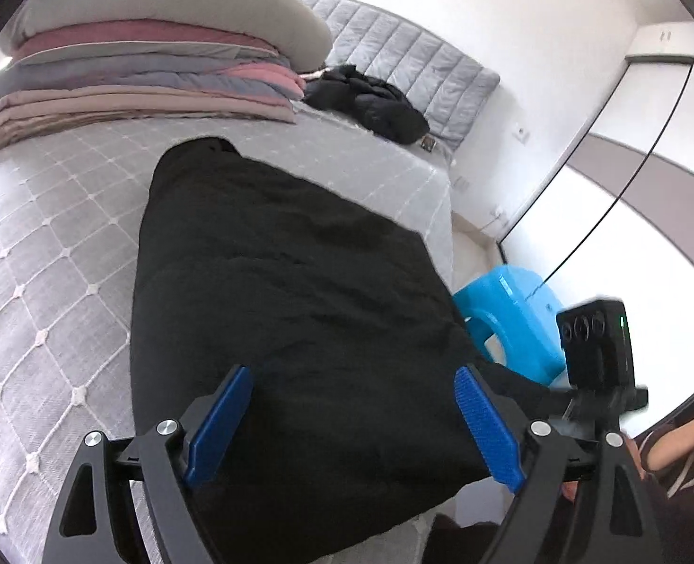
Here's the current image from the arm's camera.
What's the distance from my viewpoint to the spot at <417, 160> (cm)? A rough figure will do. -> 108 cm.
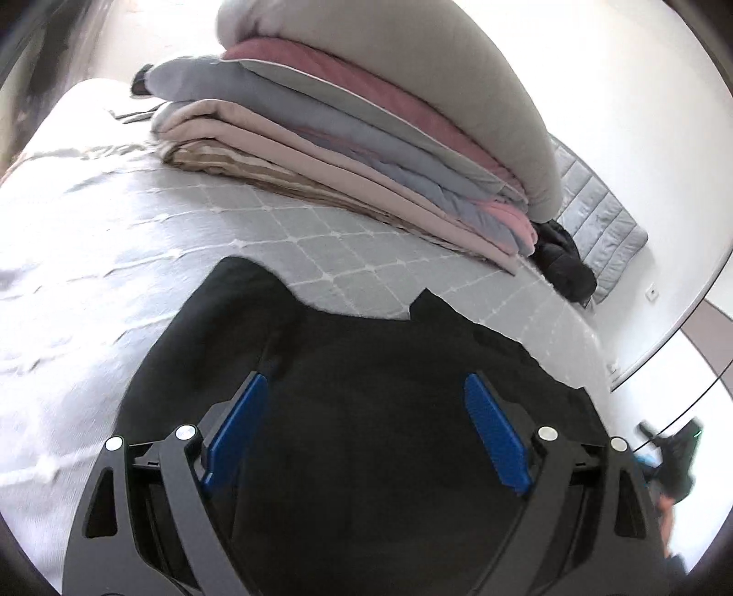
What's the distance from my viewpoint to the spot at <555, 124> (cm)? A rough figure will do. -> 140 cm.
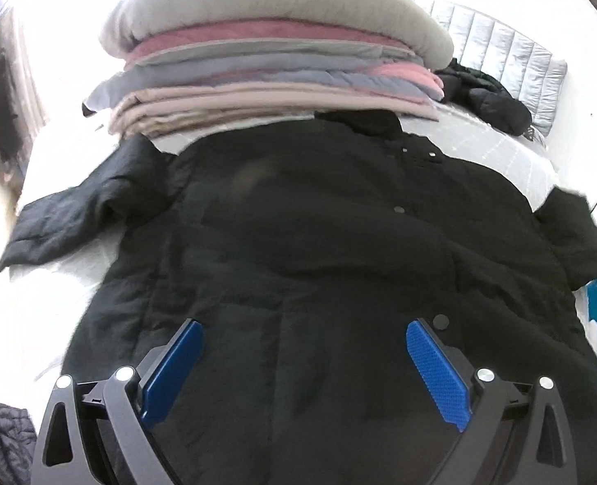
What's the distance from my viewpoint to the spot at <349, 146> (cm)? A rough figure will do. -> 36 cm.
